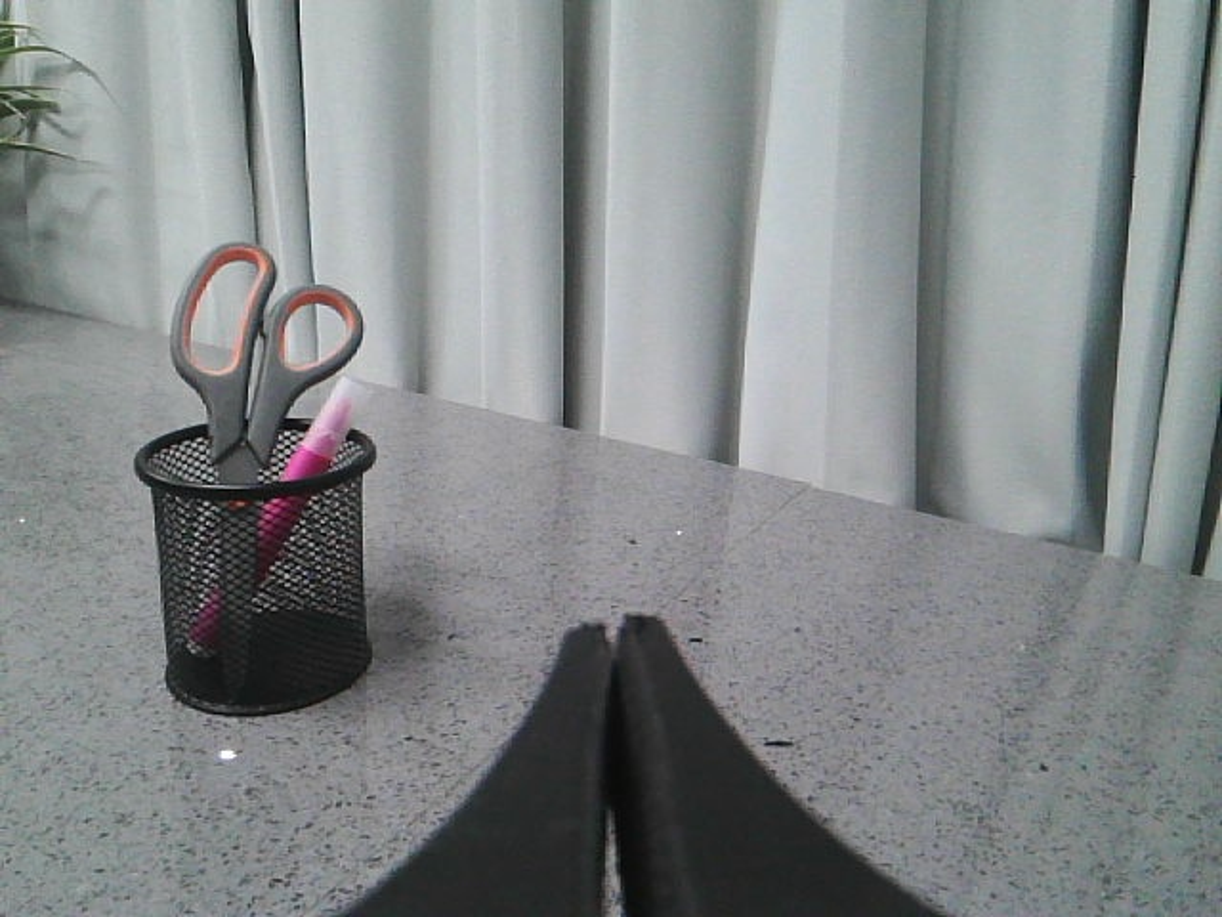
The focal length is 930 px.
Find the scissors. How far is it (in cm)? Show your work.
Location: (243, 428)
Opposite edges: (176, 305), (295, 398)
Span in pixels = √((295 − 176)² + (398 − 305)²) = 151 px
Physical span ≈ 6.4 cm
Depth = focal length × physical span / span in pixels = 930 × 6.4 / 151 = 39.4 cm
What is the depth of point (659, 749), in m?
0.082
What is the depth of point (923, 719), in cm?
39.7
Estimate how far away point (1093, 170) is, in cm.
56.7
